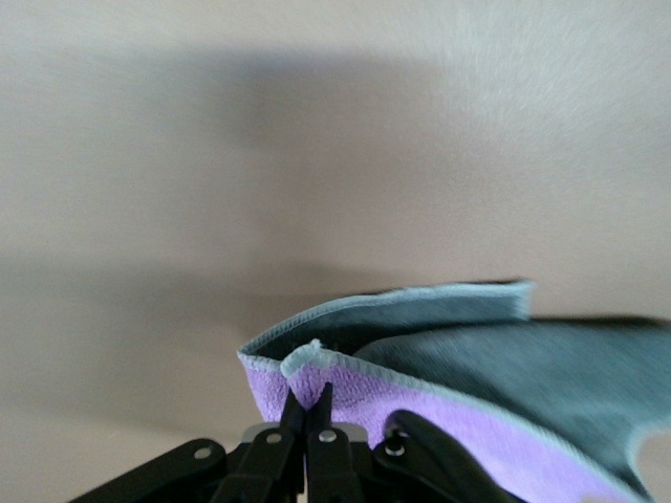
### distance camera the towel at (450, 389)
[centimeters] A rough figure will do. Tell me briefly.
From the lens, the towel at (450, 389) is about 20 cm away.

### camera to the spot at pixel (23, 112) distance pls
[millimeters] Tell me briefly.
The spot at pixel (23, 112) has a depth from the camera of 200 mm.

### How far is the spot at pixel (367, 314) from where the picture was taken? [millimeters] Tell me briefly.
From where the picture was taken, the spot at pixel (367, 314) is about 205 mm away.

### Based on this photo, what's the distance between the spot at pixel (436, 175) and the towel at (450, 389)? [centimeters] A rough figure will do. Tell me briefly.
The straight-line distance between the spot at pixel (436, 175) and the towel at (450, 389) is 10 cm.

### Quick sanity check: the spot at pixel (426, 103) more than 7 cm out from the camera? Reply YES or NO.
YES

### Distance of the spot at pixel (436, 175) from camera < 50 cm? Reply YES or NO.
YES

